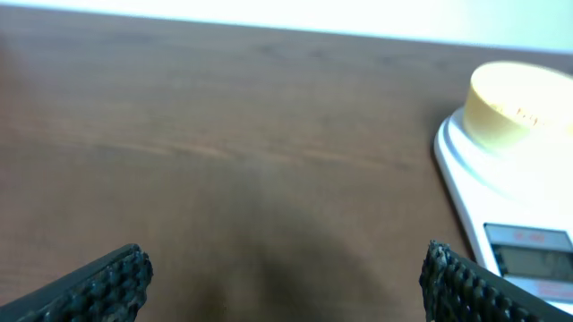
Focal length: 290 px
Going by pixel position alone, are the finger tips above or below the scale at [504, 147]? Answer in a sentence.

In the photo, the finger tips are below the scale at [504, 147].

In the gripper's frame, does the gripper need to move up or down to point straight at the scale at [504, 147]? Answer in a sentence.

To aim directly at the scale at [504, 147], the end effector must shift, in its own frame, down.

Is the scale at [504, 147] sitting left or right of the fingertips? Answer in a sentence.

To reach the scale at [504, 147], the hand has to go right.

